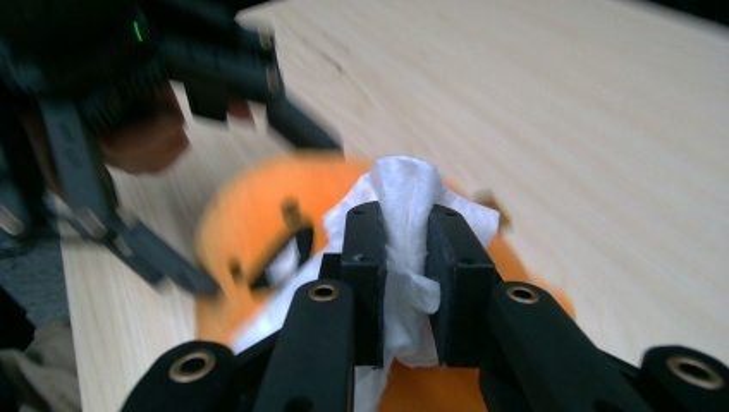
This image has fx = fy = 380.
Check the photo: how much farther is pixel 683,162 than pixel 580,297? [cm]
5.8 centimeters
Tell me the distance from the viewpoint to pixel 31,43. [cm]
12.3 centimeters
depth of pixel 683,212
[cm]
23.8 centimeters
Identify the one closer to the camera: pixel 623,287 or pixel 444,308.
Pixel 444,308
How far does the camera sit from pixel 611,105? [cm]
31.0 centimeters
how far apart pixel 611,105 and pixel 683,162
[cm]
7.3 centimeters
